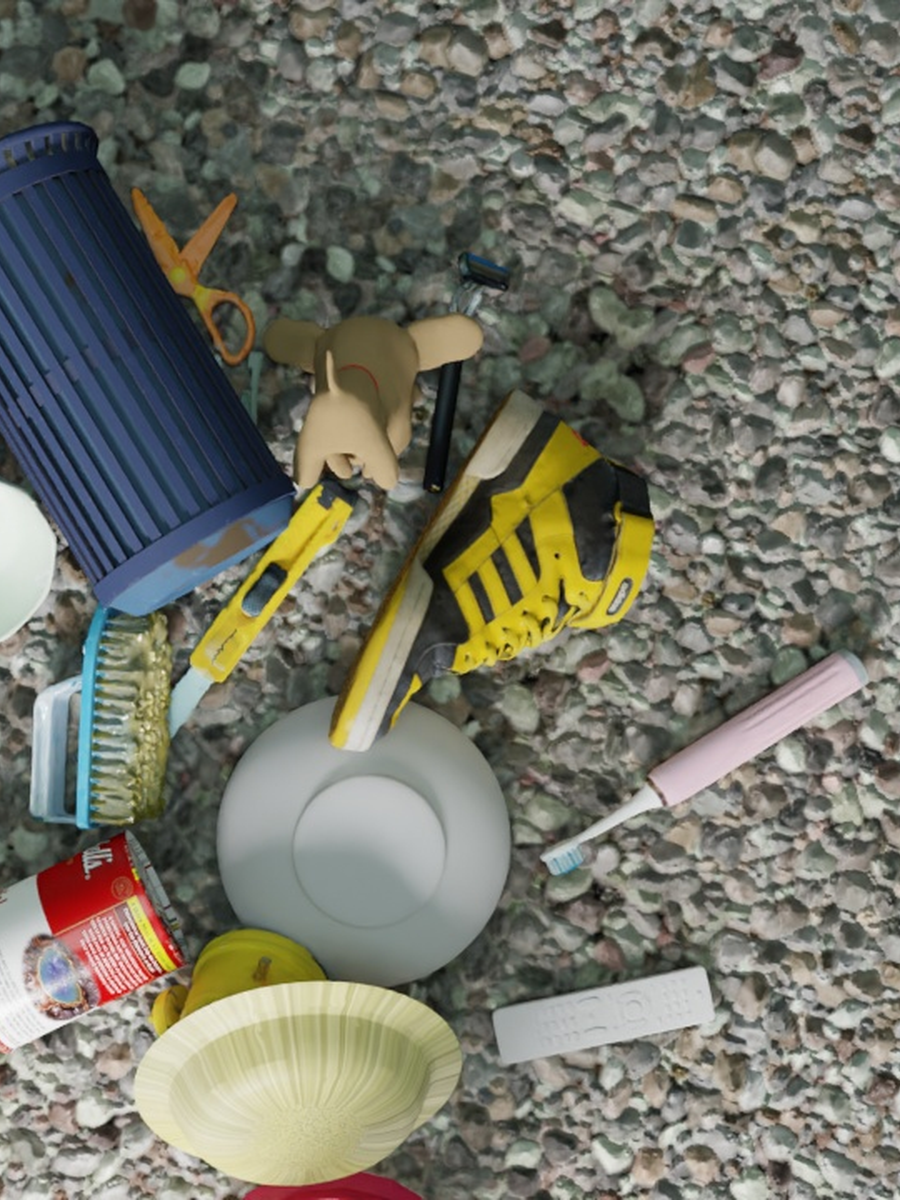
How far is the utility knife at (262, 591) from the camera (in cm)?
92.8
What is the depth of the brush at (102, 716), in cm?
90.6
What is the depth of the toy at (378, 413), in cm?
88.5
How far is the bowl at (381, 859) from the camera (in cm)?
89.5
